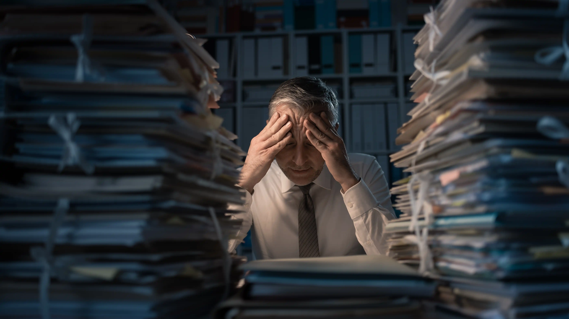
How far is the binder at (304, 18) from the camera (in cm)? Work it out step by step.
Endpoints: (304, 5), (304, 29)
Physical size ≈ 21.5 cm
Size in pixels = 29 − 5 = 24 px
Focal length ≈ 370 px
Distance from the camera = focal length × physical size ÷ size in pixels = 370 × 21.5 ÷ 24 = 331.5 cm
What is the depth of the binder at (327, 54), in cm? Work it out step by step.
Endpoints: (327, 35), (327, 73)
Physical size ≈ 32.8 cm
Size in pixels = 73 − 35 = 38 px
Distance from the camera = focal length × physical size ÷ size in pixels = 370 × 32.8 ÷ 38 = 319.4 cm
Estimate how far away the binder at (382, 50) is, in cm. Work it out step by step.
Endpoints: (382, 33), (382, 72)
Physical size ≈ 33.3 cm
Size in pixels = 72 − 33 = 39 px
Distance from the camera = focal length × physical size ÷ size in pixels = 370 × 33.3 ÷ 39 = 315.9 cm
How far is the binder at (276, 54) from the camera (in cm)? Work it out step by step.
Endpoints: (275, 37), (276, 75)
Physical size ≈ 33.0 cm
Size in pixels = √((276 − 275)² + (75 − 37)²) = 38 px
Distance from the camera = focal length × physical size ÷ size in pixels = 370 × 33.0 ÷ 38 = 321.3 cm
